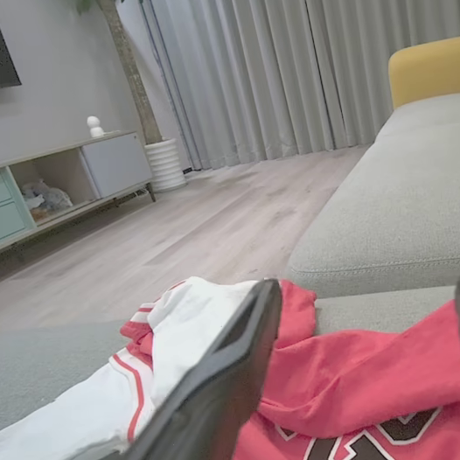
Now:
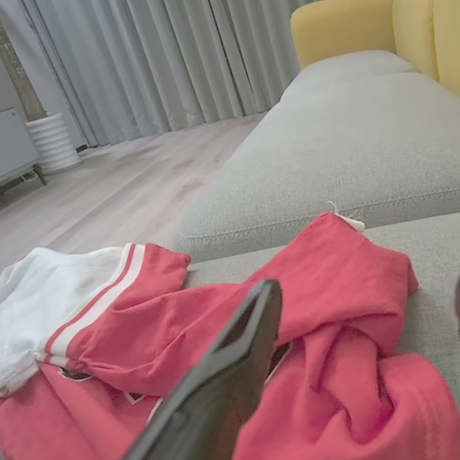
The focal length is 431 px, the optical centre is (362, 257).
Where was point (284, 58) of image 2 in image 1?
[377, 95]
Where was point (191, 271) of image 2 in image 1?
[317, 308]
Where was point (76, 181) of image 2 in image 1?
[181, 200]
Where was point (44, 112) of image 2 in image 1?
[160, 137]
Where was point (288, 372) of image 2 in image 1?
[444, 434]
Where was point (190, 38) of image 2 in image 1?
[292, 76]
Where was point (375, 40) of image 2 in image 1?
out of view
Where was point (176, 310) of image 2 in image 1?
[325, 354]
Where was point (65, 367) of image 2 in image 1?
hidden
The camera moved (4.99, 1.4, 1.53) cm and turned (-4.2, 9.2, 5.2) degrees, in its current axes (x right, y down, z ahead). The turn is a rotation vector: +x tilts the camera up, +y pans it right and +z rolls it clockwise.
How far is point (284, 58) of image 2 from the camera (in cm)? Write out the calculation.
In image 1: (377, 95)
Lens distortion: small
Without the rotation = (377, 95) rotated by (4.2, -9.2, -5.2) degrees = (290, 58)
Disparity in x = 290 - 284 = 6 px, too small to triangulate
Estimated depth ≈ 334.0 cm
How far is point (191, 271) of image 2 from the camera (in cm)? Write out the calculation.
In image 1: (317, 308)
Lens distortion: small
Without the rotation = (317, 308) rotated by (4.2, -9.2, -5.2) degrees = (249, 284)
Disparity in x = 249 - 191 = 58 px
Pixels from centre = 249 - 362 = -113 px
Depth = (focal length × move right - pixels from centre × move ahead) / disparity = (431 × 4.99 - (-113) × 1.53) / 58 = (2150.69 - (-172.89)) / 58 = 2323.58 / 58 = 40.1 cm
